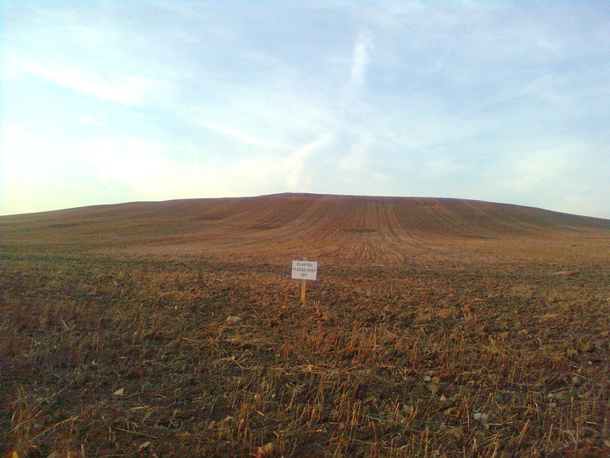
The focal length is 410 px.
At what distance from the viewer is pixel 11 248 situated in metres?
19.8

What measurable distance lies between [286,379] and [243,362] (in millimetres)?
798

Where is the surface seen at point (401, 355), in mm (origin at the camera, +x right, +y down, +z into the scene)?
(1431, 1871, 6027)

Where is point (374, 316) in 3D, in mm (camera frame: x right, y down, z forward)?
(1384, 1731, 8055)

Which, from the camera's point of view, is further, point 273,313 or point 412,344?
point 273,313

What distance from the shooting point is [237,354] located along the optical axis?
591 centimetres

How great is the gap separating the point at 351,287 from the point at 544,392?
633cm

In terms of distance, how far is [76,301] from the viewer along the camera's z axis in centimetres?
806

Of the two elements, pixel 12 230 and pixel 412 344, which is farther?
pixel 12 230

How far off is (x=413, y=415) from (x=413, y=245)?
83.4ft

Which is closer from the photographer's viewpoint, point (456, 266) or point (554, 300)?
point (554, 300)

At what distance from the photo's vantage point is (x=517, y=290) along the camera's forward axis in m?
10.7

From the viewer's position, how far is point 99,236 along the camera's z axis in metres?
30.6

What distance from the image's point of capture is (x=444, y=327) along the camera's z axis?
7.36 meters

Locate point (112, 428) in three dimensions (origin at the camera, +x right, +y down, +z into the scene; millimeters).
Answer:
(-1801, 1865, 3812)

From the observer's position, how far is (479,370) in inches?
215

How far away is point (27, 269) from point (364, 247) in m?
18.9

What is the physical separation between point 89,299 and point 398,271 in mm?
10127

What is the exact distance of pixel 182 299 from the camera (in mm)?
8836

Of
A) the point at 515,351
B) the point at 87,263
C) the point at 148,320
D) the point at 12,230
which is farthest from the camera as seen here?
the point at 12,230

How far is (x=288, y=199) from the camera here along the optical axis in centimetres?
6769

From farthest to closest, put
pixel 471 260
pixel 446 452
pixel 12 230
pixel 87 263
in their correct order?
pixel 12 230 → pixel 471 260 → pixel 87 263 → pixel 446 452

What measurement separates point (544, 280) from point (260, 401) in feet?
37.1
